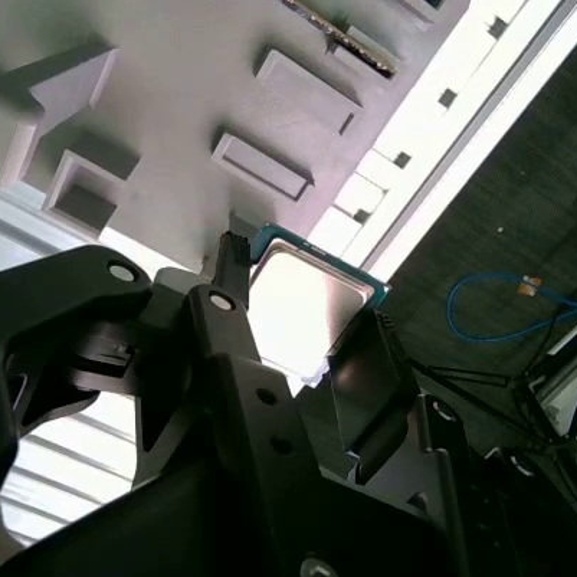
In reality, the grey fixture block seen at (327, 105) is 1.8 centimetres wide.
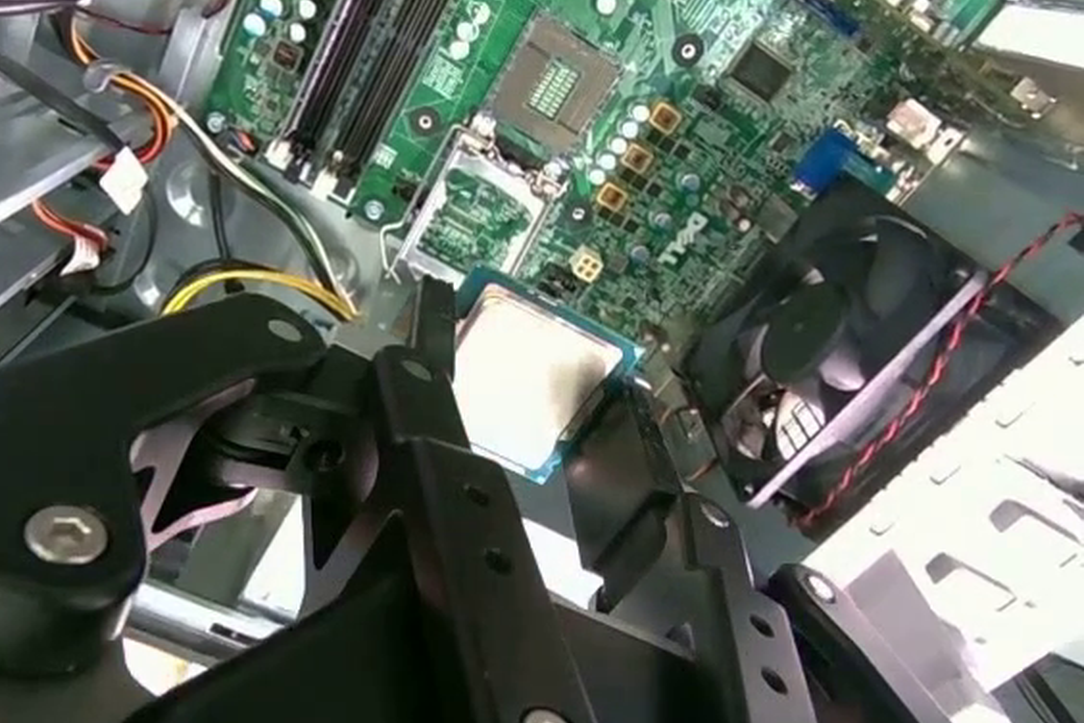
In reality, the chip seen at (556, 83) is 3.9 centimetres wide.
